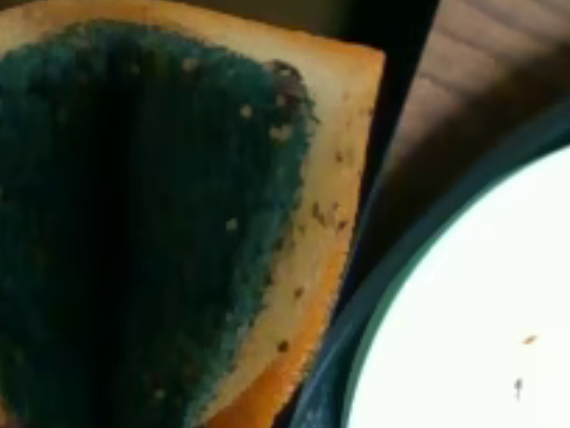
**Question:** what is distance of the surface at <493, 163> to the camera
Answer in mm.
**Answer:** The surface at <493, 163> sits about 277 mm away.

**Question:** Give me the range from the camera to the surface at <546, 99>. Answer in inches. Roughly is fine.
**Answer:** About 12 in.

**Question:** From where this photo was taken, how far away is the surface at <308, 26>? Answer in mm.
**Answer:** 261 mm or so.

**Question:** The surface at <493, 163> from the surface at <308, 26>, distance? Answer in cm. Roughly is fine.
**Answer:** Close to 7 cm.

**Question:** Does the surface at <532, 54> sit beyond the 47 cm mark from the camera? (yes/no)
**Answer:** No.

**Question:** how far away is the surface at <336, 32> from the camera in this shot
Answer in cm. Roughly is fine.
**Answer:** Around 26 cm.

